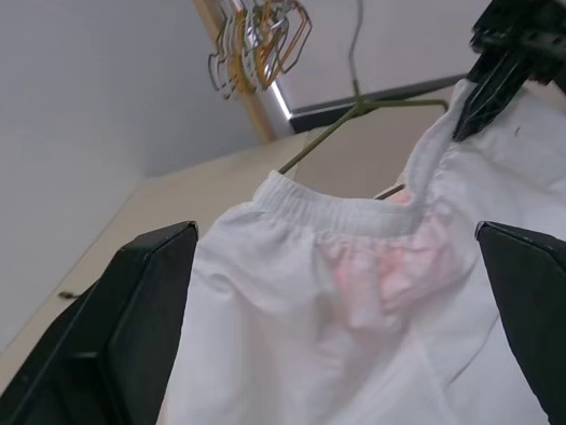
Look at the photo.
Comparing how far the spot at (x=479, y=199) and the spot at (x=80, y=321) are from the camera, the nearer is the spot at (x=80, y=321).
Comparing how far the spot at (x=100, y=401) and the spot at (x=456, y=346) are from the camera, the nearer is the spot at (x=100, y=401).
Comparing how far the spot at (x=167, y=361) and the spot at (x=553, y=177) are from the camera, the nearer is the spot at (x=167, y=361).
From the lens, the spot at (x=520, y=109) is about 31 centimeters away.
